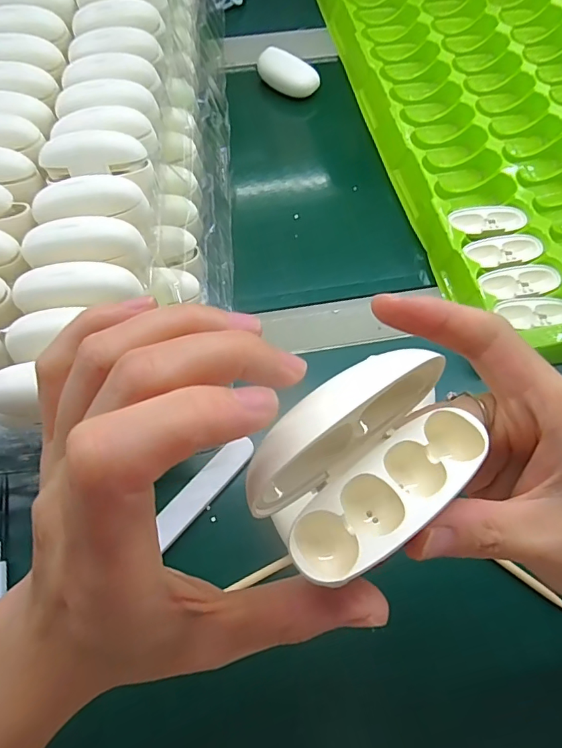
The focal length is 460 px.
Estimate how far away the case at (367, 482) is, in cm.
12.5
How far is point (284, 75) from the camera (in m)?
0.452
